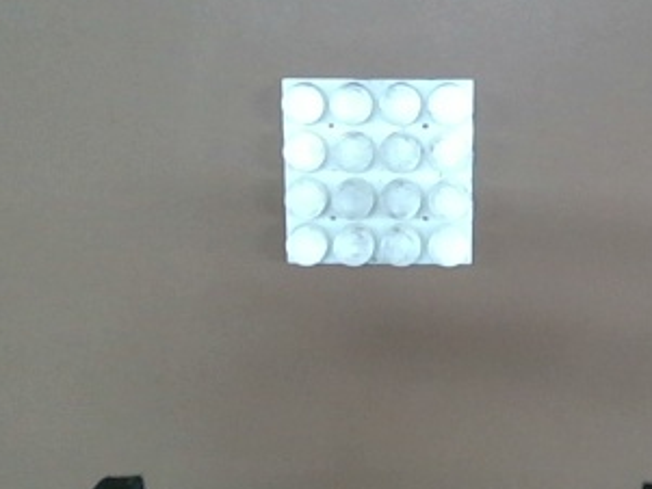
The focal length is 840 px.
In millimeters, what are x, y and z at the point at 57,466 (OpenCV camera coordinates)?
(-194, 163, 664)

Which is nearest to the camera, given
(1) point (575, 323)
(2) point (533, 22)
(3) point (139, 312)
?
(2) point (533, 22)

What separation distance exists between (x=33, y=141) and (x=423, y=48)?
27.6 centimetres

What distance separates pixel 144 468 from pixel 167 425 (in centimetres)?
4.0

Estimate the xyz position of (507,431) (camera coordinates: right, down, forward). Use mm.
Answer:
(133, 136, 605)

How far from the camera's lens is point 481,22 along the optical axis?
543 mm

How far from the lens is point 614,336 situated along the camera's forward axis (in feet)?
1.892

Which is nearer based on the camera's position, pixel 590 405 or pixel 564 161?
pixel 564 161

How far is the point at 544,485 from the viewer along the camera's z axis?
0.610 meters

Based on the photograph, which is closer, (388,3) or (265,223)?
(388,3)

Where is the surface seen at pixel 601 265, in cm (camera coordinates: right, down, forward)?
(19.2, 1.5, 56.7)

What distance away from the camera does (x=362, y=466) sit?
0.628 meters

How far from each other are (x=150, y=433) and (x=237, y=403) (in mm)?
69

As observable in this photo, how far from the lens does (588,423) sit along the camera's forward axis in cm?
59.4

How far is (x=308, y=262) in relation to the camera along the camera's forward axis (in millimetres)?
584

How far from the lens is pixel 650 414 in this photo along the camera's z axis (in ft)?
1.921

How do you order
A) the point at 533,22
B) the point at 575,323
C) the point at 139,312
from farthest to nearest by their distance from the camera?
the point at 139,312
the point at 575,323
the point at 533,22

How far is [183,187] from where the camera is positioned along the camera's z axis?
60.1 centimetres

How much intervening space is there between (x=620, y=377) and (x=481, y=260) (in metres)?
0.132

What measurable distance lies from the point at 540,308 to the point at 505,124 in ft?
0.436

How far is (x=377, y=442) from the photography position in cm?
62.3

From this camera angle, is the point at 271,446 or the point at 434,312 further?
the point at 271,446

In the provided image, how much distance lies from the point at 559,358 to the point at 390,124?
0.206 m
